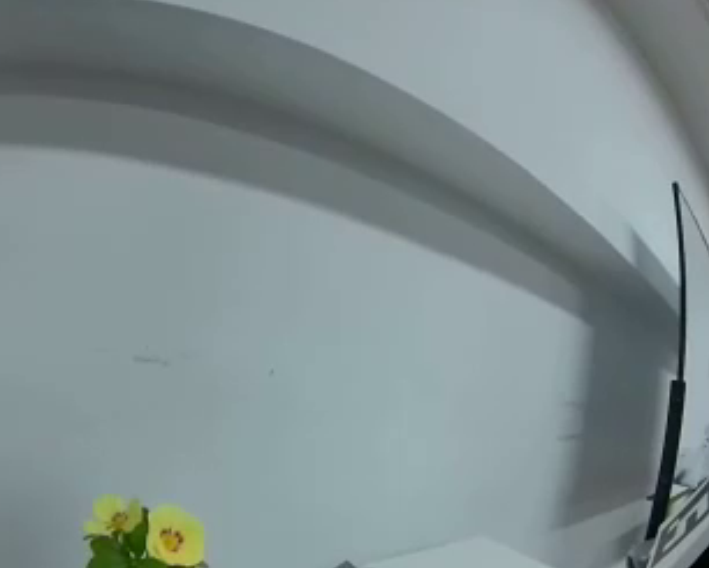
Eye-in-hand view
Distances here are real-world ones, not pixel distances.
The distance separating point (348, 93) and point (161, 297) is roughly 42.0 cm.
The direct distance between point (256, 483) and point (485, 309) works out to 60.4 cm.
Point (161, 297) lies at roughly 47.6 cm from the camera.
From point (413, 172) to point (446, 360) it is 39.2 cm.
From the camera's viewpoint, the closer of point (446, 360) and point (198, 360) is point (198, 360).
